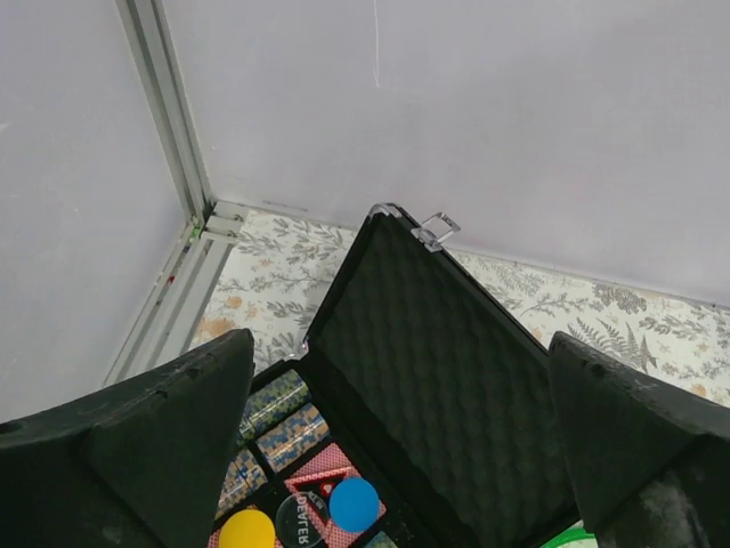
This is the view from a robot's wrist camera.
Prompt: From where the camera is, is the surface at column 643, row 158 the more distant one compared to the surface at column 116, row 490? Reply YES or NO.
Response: YES

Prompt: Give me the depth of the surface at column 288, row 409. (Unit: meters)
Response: 0.513 meters

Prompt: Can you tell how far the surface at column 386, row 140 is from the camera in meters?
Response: 0.579 meters

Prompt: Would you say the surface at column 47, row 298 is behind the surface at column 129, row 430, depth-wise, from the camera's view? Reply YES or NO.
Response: YES

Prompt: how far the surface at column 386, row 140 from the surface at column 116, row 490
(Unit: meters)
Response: 0.537 meters

